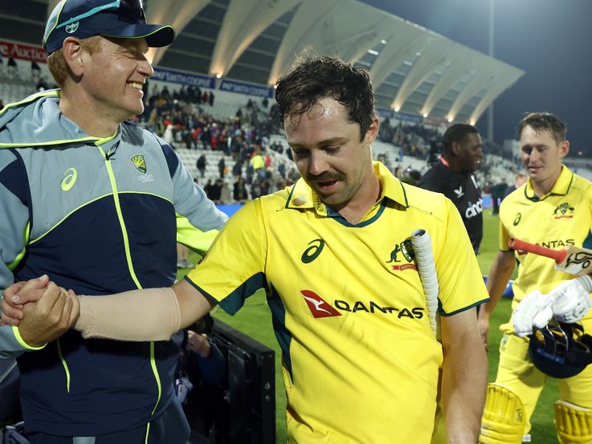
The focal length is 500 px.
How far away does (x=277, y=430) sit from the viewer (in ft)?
13.2

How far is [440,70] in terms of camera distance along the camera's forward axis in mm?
49519

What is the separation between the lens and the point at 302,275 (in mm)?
1636

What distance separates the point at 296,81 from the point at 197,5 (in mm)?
30236

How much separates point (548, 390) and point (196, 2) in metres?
28.7

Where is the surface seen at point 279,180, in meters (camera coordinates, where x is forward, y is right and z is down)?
(24.45, -0.83, -2.02)

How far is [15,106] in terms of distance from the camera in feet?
6.07

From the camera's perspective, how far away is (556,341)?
287 centimetres

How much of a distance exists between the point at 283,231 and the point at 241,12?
32567 mm

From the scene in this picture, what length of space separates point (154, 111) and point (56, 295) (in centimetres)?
2373

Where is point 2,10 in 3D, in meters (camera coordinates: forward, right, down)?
(24.35, -14.45, -10.38)

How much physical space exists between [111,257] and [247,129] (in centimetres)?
2993

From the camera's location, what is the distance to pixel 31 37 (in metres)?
25.5

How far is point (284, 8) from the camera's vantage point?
105 feet

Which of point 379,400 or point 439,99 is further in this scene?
point 439,99

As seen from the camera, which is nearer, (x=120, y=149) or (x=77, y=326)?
(x=77, y=326)

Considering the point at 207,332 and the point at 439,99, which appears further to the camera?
the point at 439,99

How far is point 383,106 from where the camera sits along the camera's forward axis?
48.0m

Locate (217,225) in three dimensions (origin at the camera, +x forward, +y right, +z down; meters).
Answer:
(2.38, -0.37, 0.02)

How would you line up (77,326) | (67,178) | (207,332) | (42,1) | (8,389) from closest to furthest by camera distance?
1. (77,326)
2. (67,178)
3. (207,332)
4. (8,389)
5. (42,1)

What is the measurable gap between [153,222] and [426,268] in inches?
41.5

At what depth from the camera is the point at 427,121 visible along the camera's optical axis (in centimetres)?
5244

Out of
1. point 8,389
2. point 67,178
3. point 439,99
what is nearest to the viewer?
point 67,178
